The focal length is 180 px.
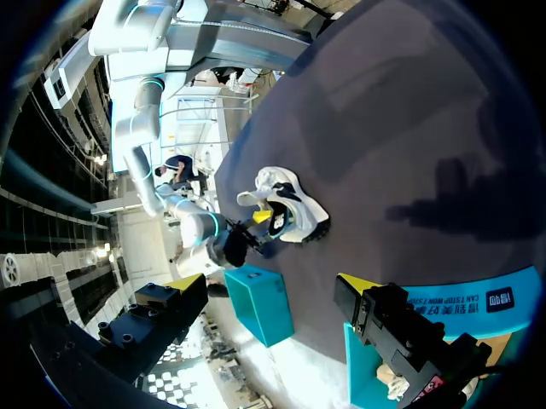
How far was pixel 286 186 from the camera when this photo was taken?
481 mm

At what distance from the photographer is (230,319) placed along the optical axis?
16.055ft

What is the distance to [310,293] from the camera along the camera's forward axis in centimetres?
51.6

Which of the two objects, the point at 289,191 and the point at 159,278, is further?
the point at 159,278

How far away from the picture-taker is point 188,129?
11.718ft

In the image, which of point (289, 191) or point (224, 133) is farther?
point (224, 133)

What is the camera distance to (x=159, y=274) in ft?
18.053

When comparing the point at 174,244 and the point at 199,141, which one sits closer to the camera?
the point at 199,141

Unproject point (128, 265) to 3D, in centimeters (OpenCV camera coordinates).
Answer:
(-536.4, 213.3, 492.2)

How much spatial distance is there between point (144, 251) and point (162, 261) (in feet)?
2.572

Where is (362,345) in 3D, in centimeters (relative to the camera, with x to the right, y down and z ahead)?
(17.0, 25.9, 23.4)

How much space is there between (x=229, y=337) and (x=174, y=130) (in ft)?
24.430

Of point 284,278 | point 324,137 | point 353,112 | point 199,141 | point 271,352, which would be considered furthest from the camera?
point 199,141

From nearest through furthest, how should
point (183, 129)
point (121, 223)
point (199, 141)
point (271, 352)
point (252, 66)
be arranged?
1. point (252, 66)
2. point (271, 352)
3. point (183, 129)
4. point (199, 141)
5. point (121, 223)

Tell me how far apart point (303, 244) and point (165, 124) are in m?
3.726

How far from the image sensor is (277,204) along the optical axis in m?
0.443

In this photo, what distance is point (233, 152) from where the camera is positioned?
89.6 centimetres

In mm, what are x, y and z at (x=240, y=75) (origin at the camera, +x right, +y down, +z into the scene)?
(-424, -1789, 1914)

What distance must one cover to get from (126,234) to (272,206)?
707.9cm

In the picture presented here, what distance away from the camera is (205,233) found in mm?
498

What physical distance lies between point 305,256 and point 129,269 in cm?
734.5

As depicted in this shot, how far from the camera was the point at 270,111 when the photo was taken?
22.26 inches

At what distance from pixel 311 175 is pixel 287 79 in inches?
12.72
